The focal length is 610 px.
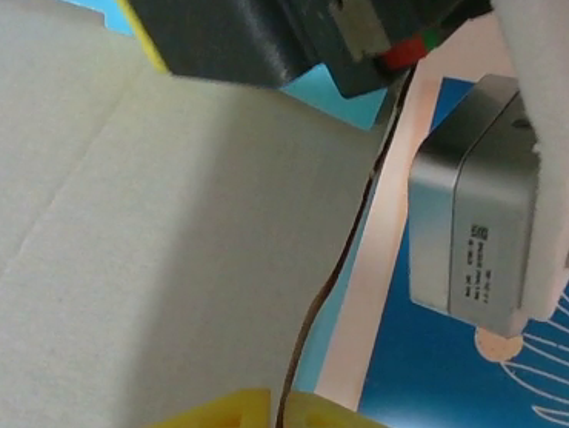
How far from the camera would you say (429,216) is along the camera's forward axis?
4.65 inches

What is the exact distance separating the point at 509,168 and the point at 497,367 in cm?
40.3

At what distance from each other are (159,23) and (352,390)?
426mm

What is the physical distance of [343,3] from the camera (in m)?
0.08

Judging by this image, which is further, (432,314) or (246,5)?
(432,314)

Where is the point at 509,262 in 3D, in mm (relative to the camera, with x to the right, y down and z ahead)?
(42, 9, 114)

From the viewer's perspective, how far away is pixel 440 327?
1.573ft

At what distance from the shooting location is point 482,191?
109 mm

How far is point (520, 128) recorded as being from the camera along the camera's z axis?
0.12 meters

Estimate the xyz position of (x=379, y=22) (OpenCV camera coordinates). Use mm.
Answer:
(13, -26, 81)

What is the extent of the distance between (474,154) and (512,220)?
0.01 meters

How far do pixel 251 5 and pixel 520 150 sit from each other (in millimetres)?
55

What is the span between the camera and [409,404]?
1.576ft

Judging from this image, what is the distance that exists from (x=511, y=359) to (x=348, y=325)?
0.13 metres

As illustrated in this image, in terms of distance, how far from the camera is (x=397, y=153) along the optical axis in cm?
49.4

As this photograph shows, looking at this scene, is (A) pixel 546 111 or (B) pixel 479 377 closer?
(A) pixel 546 111

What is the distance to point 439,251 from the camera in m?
0.12

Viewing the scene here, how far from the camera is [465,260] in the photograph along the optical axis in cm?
12.0

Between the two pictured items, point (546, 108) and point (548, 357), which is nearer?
point (546, 108)

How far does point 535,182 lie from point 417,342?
0.40m

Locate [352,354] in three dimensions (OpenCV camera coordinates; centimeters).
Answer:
(5.5, 11.3, 49.1)
